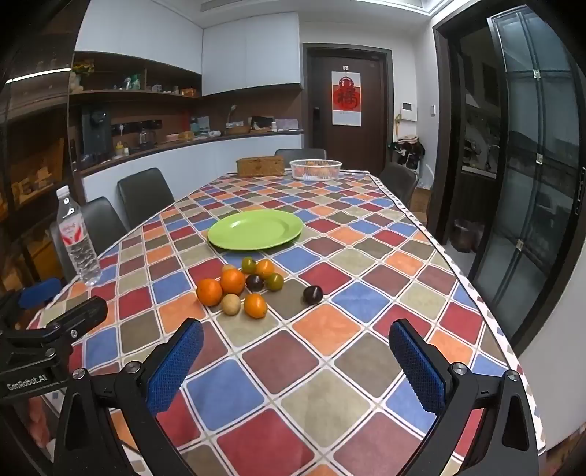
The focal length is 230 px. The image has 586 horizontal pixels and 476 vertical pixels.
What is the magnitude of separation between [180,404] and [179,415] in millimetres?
13

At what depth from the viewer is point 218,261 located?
420 mm

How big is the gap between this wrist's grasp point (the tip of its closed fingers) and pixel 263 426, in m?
0.136

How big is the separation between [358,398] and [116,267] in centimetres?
54.2

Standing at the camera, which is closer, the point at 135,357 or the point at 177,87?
the point at 135,357

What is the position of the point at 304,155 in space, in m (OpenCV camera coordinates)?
(0.058, -0.668, 1.452)

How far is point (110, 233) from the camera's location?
0.764 meters

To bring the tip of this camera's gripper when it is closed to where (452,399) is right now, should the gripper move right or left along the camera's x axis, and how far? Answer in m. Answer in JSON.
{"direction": "right", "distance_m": 0.048}

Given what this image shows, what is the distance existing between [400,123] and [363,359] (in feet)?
8.365

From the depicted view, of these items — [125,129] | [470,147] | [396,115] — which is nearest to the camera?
[125,129]

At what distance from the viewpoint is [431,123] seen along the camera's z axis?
159.4 cm

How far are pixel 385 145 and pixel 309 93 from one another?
3.397 ft

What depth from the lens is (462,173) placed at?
5.229 ft

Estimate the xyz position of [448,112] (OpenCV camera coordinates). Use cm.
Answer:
(130.5, -120.7, 133.5)

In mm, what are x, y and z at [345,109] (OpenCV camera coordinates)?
(559, -1617, 2144)

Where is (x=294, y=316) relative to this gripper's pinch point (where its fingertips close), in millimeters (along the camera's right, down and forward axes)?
(-4, 50, 168)

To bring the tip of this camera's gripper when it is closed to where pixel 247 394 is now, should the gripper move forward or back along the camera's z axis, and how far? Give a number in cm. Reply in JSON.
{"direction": "forward", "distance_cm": 6.8}

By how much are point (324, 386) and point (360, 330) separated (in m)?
0.093

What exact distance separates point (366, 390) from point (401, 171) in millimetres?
880

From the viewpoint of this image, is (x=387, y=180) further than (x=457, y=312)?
Yes

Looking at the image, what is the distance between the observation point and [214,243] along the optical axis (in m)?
0.444

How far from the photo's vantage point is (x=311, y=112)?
2.178 meters

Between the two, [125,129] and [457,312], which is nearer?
[457,312]

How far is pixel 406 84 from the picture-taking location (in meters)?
1.741

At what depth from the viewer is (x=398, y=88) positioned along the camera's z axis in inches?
70.37

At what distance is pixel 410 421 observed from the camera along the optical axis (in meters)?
0.155

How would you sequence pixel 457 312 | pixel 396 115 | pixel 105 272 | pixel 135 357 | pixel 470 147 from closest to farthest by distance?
pixel 135 357
pixel 457 312
pixel 105 272
pixel 470 147
pixel 396 115
